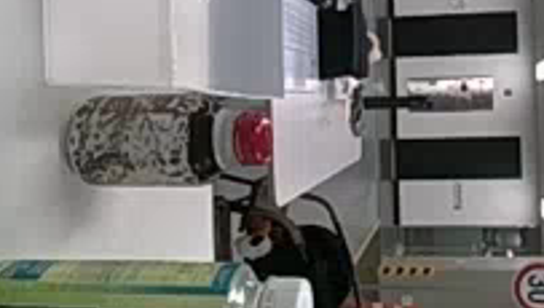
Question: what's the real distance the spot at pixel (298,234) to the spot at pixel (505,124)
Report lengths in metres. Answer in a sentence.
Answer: It's about 5.44 meters.

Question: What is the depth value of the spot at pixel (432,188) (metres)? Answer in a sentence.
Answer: It's 6.84 meters away.

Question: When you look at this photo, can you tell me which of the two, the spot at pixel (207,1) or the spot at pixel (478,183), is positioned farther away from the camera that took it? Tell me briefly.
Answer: The spot at pixel (478,183), by depth.

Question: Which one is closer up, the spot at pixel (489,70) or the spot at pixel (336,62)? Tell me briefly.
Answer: The spot at pixel (336,62), I think.

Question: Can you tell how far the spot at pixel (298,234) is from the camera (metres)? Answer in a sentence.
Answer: I'd say 1.76 meters.

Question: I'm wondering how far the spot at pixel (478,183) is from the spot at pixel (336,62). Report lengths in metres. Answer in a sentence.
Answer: I get 5.59 meters.

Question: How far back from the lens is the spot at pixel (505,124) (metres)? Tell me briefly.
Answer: Depth: 6.48 meters.

